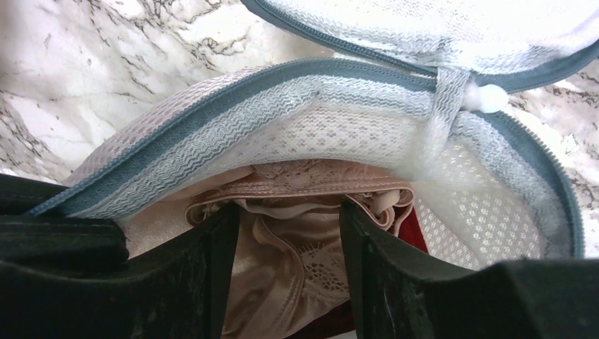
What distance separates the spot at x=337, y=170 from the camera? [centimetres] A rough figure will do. about 11 centimetres
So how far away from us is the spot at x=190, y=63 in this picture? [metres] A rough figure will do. about 0.19 metres
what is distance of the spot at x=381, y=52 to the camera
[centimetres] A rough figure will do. about 9 centimetres
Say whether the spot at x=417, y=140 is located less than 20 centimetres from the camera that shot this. yes
